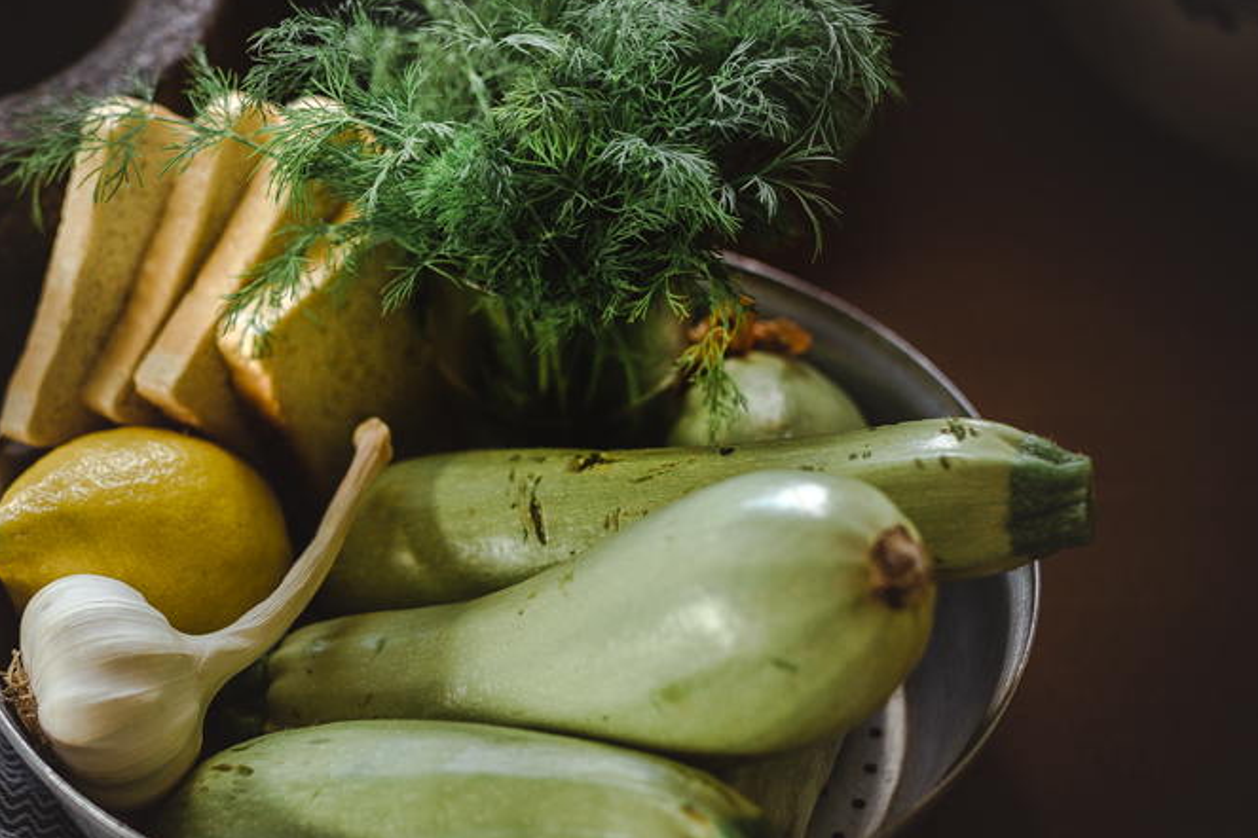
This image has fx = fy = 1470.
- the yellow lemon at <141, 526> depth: 35 cm
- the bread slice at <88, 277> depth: 39 cm
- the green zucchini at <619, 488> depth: 35 cm
